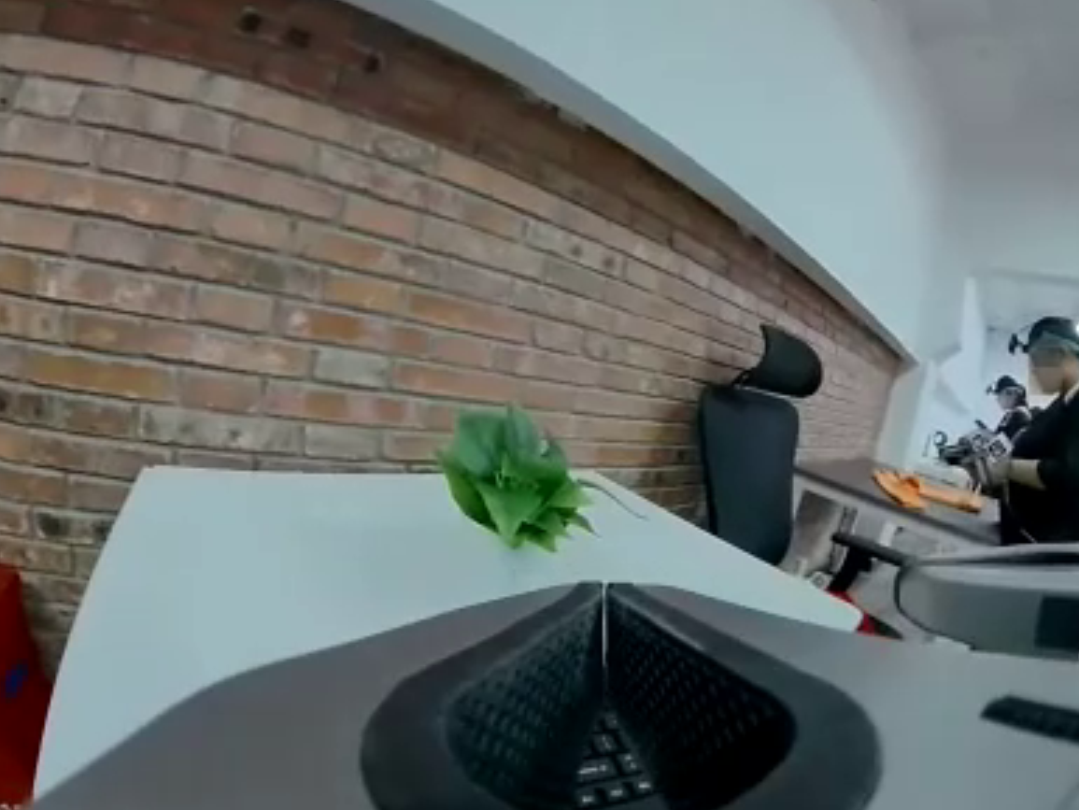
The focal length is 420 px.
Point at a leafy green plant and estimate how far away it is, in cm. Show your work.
Location: (508, 477)
Edge pixels: (458, 426), (565, 533)
Size in the image = sqrt((565 - 458)**2 + (533 - 426)**2) = 151 px
True size ~ 13.1 cm
Depth = focal length * true size / size in the image = 420 * 13.1 / 151 = 36.4 cm
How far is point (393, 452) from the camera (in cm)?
64.4
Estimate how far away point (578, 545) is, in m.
0.549
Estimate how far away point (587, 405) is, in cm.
87.4
